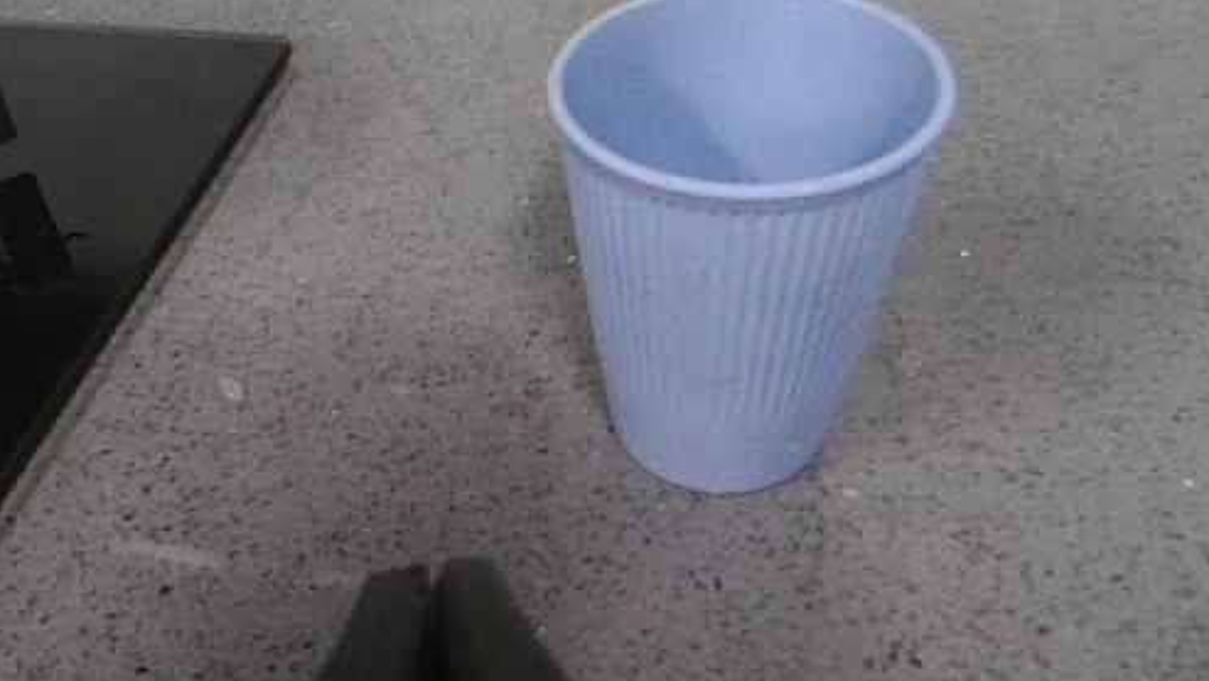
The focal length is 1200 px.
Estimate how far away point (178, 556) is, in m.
0.311
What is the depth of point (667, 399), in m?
0.284
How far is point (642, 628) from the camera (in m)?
0.282
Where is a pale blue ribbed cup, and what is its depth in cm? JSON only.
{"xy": [750, 121], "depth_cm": 29.0}
